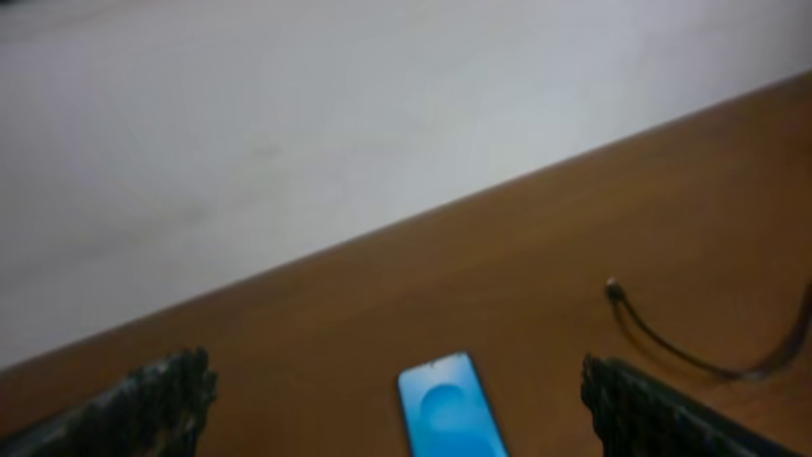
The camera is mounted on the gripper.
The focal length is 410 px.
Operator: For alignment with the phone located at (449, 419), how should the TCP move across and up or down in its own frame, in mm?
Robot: Right 39 mm; down 241 mm.
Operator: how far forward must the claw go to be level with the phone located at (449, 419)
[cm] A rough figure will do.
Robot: 18 cm.
